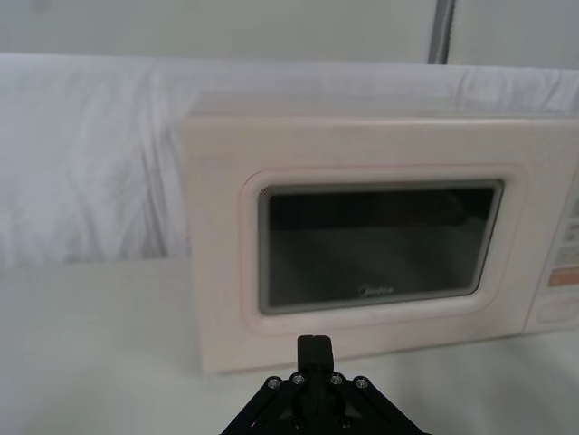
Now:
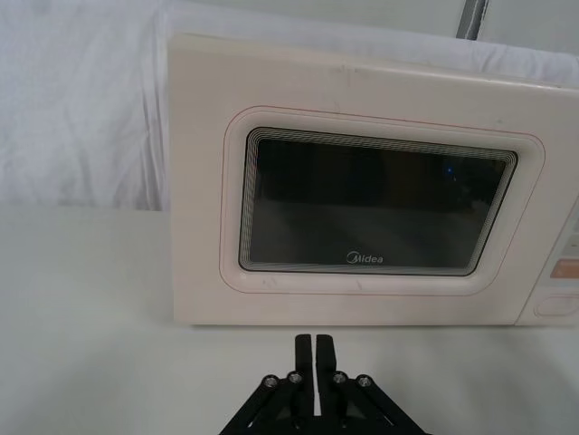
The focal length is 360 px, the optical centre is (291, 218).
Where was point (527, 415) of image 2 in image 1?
[546, 423]
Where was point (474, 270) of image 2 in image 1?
[477, 288]
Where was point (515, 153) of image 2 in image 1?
[500, 180]
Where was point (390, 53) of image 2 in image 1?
[370, 85]
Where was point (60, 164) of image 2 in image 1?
[65, 222]
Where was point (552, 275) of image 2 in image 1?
[549, 285]
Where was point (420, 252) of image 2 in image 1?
[425, 278]
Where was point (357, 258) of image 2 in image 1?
[369, 291]
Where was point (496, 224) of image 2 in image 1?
[491, 244]
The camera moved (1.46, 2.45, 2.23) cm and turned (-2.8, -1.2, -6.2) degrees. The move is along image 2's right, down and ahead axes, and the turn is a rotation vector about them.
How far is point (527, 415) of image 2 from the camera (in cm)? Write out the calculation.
In image 1: (546, 423)
Lens distortion: small
Corrected for the turn = (546, 423) rotated by (2.8, 1.2, 6.2) degrees = (528, 429)
Shift in y = 429 - 415 = 14 px
Pixels from centre = 429 - 218 = 211 px
Depth = (focal length × move down - pixels from centre × move ahead) / shift = (360 × 2.45 - 211 × 2.23) / 14 = (882 - 470.53) / 14 = 411.47 / 14 = 29.4 cm
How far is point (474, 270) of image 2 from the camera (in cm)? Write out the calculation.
In image 1: (477, 288)
Lens distortion: small
Corrected for the turn = (477, 288) rotated by (2.8, 1.2, 6.2) degrees = (477, 291)
Shift in y = 291 - 270 = 21 px
Pixels from centre = 291 - 218 = 73 px
Depth = (focal length × move down - pixels from centre × move ahead) / shift = (360 × 2.45 - 73 × 2.23) / 21 = (882 - 162.79) / 21 = 719.21 / 21 = 34.2 cm
